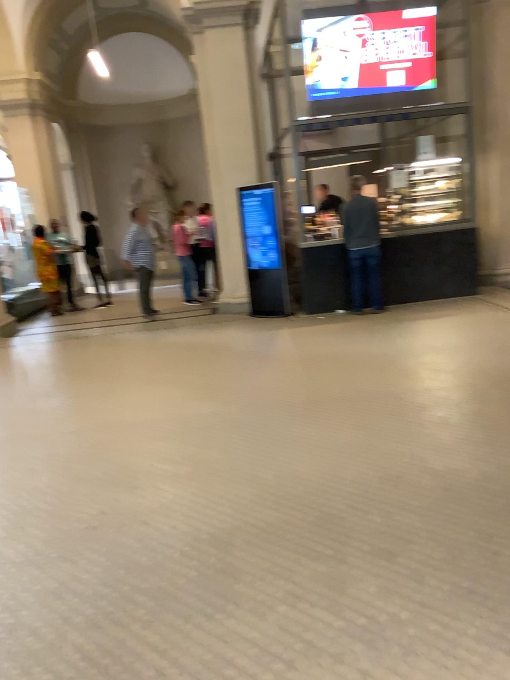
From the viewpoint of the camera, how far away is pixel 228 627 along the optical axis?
2059 mm

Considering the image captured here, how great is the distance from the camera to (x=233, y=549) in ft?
8.25

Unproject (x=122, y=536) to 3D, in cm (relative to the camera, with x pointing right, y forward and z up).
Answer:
(-64, 272, -95)

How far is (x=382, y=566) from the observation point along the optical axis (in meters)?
2.30

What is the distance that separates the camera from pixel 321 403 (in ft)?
13.9

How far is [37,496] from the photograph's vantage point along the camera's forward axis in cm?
324

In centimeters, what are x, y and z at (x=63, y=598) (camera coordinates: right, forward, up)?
(-79, 231, -106)

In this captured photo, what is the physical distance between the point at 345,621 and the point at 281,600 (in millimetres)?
262

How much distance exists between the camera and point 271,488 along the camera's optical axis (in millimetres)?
3027

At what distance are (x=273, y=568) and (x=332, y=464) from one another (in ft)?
3.21

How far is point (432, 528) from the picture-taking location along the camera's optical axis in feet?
8.27

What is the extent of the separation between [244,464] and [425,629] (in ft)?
5.12

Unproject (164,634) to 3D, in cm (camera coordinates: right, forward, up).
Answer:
(-33, 205, -108)

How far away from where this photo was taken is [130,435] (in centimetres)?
400

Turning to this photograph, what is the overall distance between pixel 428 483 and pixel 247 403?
5.80 feet

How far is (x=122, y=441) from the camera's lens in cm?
392

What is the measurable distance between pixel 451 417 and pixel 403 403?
15.8 inches
